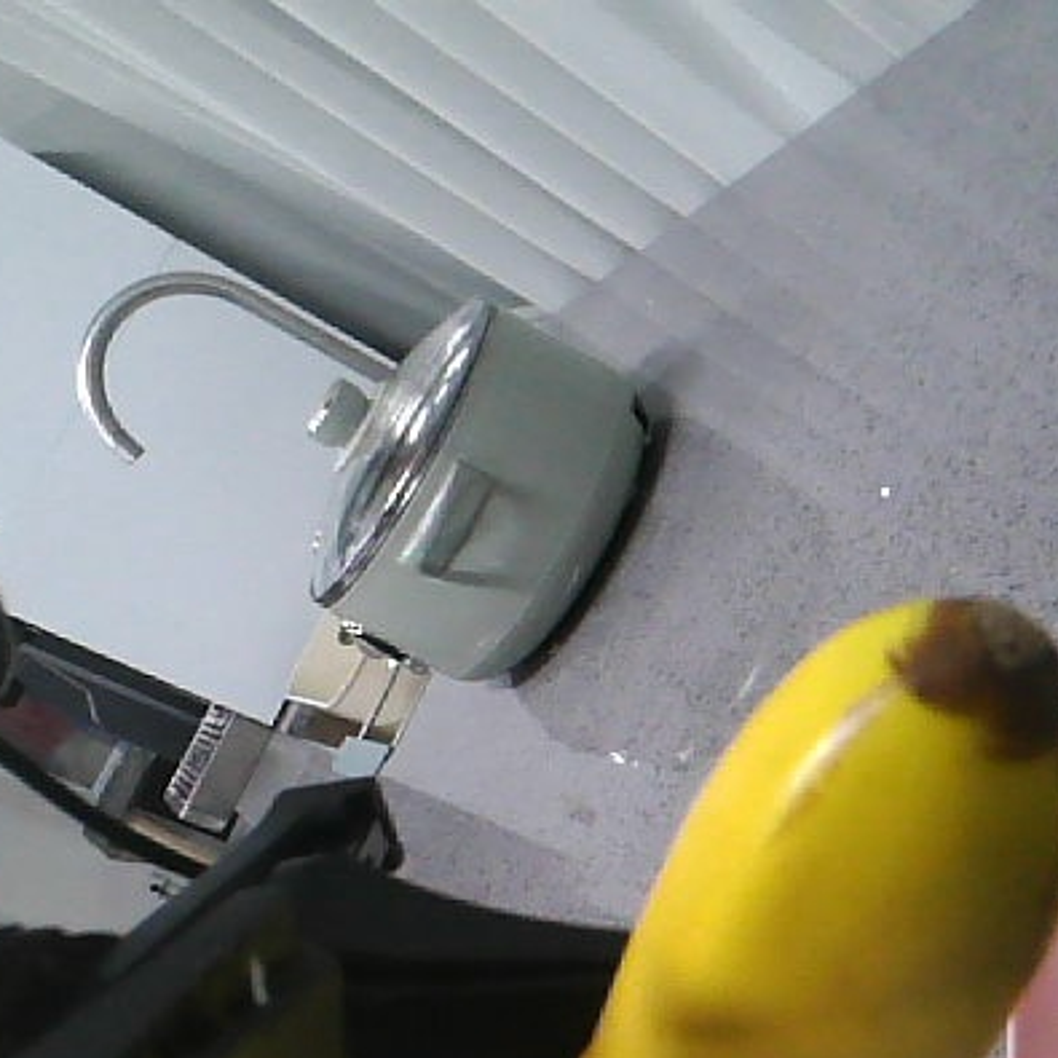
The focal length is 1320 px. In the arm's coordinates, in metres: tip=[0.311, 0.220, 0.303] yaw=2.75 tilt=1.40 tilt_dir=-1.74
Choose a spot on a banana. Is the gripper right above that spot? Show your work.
Banana: pixel (842, 936)
Spot straight below the gripper: (822, 1006)
Error right in the picture ~ 0.006 m
Error up in the picture ~ 0.004 m
Picture right, in the arm's axes = (cos(yaw), sin(yaw)) = (cos(2.75), sin(2.75)) = (-0.924, 0.382)
Picture up, in the arm's axes = (-sin(yaw), cos(yaw)) = (-0.382, -0.924)
Move = error right * picture right + error up * picture up = 0.006 * (-0.924, 0.382) + 0.004 * (-0.382, -0.924) = (-0.007, -0.001) m
New position = tip + move = (0.311, 0.220) + (-0.007, -0.001) = (0.304, 0.219) m
Length of the move = sqrt((-0.007)**2 + (-0.001)**2) = 0.007 m
Lined up (within 0.02 m)? 0.007 < 0.02, so yes
